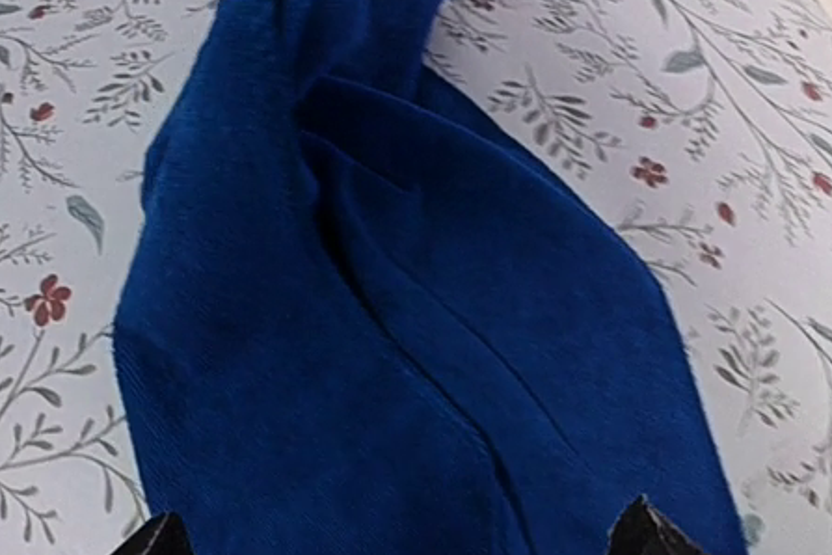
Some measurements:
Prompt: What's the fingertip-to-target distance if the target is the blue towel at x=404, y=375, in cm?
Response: My estimate: 10.4 centimetres.

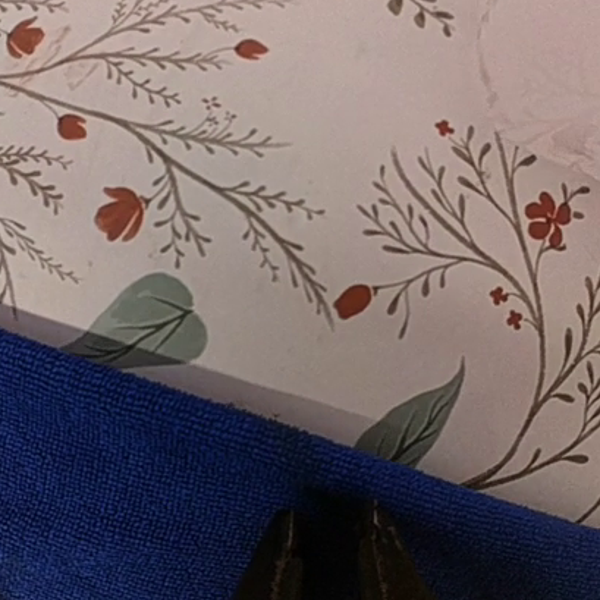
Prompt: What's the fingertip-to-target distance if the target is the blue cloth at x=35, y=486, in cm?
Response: My estimate: 6.2 centimetres.

